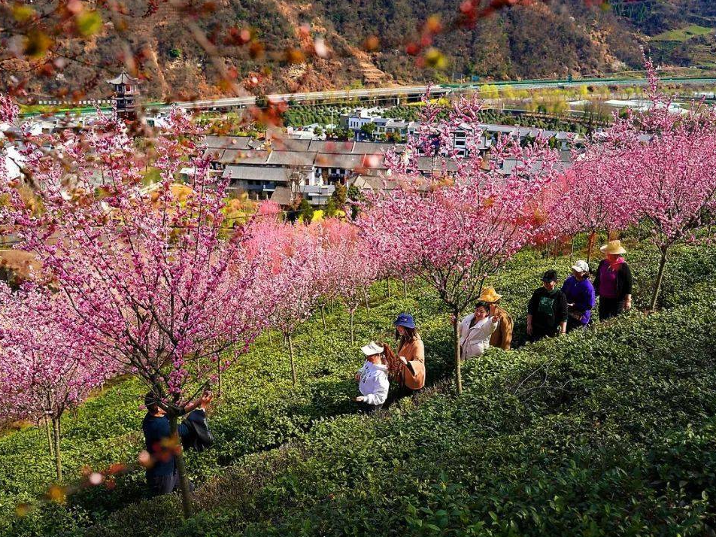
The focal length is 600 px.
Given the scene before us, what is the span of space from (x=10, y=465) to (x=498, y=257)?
921cm

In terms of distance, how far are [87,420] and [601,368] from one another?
10.8 m

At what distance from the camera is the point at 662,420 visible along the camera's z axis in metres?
4.92

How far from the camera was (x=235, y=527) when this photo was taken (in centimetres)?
493

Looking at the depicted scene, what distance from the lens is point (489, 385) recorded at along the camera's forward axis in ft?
22.3

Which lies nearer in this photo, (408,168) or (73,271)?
(73,271)

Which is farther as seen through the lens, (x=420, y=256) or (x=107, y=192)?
(x=420, y=256)

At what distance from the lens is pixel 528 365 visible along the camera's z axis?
7.04 m

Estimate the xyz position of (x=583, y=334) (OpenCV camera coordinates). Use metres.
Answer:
(2.93, 0.86, 7.68)

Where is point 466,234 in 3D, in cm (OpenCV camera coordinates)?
(128, -40, 699)

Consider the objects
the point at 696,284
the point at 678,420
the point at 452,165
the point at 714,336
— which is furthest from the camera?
the point at 696,284

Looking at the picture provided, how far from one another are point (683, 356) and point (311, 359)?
8.36 meters

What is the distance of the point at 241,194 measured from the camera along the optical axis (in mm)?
50618

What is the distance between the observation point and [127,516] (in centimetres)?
619

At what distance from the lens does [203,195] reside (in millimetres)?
5444

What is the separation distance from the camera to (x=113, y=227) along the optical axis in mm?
5327

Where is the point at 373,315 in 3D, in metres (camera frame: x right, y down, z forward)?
(0.45, 1.37, 17.40)

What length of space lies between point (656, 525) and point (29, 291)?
6743 mm

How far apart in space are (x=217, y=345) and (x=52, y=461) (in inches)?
226

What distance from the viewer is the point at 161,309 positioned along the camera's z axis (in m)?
5.56

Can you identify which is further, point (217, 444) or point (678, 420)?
point (217, 444)

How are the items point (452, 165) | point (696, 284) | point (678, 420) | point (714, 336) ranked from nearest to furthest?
point (678, 420)
point (714, 336)
point (452, 165)
point (696, 284)

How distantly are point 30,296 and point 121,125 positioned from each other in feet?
14.4
